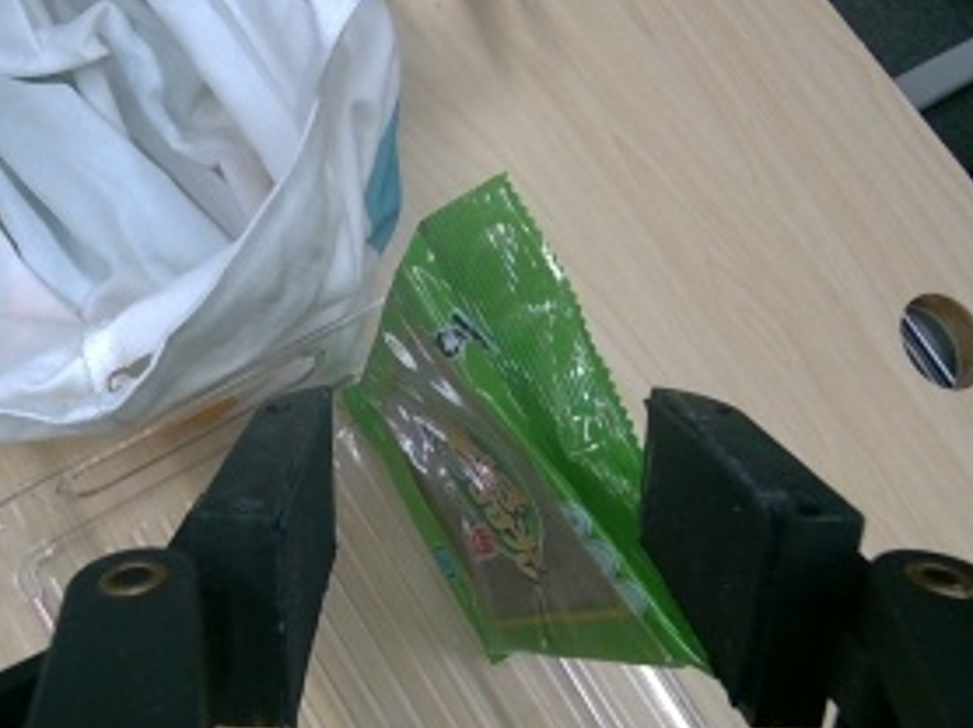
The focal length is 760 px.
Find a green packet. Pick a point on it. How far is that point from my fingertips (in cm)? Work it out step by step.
Where the fingertips would meet: pixel (485, 442), depth ≈ 11.2 cm
Green packet: pixel (481, 400), depth ≈ 16.8 cm
Forward = object depth - fingertip depth = 16.8 - 11.2 = 5.6 cm
Right of the fingertips ≈ 0.3 cm
Down from the fingertips ≈ -0.6 cm
Straight-line distance = √(forward² + right² + down²) = √(5.6² + 0.3² + (-0.6)²) = 5.6 cm
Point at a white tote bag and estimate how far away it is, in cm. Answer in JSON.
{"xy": [47, 197], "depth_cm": 27.1}
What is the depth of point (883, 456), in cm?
34.2
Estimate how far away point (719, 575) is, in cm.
8.2
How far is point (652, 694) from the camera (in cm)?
29.4
